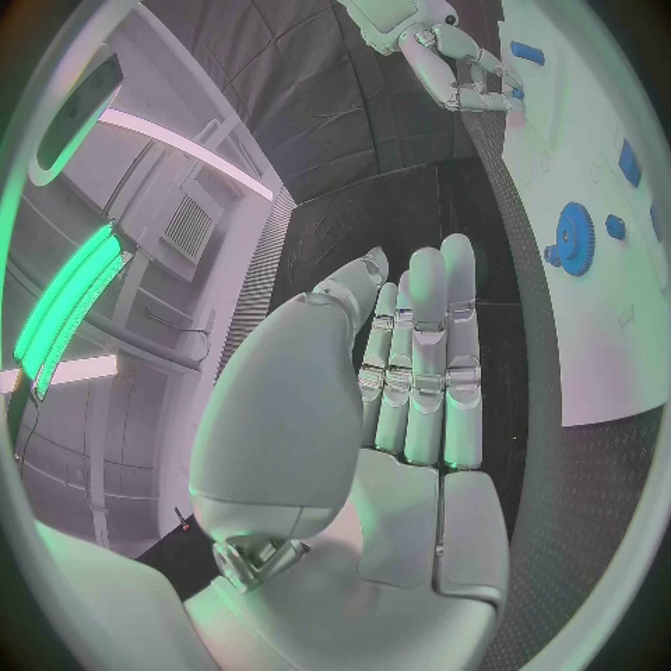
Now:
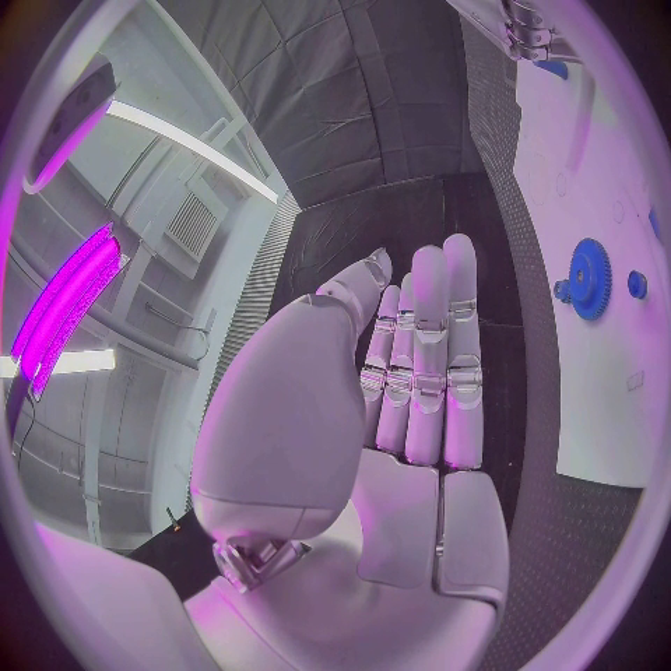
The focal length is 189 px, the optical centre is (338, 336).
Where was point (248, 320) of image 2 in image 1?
[248, 318]
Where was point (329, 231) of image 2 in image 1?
[325, 224]
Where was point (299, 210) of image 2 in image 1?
[295, 206]
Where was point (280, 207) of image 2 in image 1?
[275, 205]
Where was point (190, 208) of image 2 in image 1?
[186, 211]
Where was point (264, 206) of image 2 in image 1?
[260, 204]
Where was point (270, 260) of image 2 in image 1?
[268, 257]
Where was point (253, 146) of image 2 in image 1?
[246, 145]
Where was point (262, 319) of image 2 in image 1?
[262, 316]
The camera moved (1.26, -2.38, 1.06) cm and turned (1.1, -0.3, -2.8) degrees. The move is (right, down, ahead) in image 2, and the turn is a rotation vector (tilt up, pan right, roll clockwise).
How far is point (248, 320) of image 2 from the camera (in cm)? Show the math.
Match in image 1: (248, 318)
Lens distortion: too large to triangulate
Depth: about 120.8 cm
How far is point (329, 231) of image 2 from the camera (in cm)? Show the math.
Match in image 1: (325, 224)
Lens distortion: too large to triangulate
Depth: about 111.0 cm
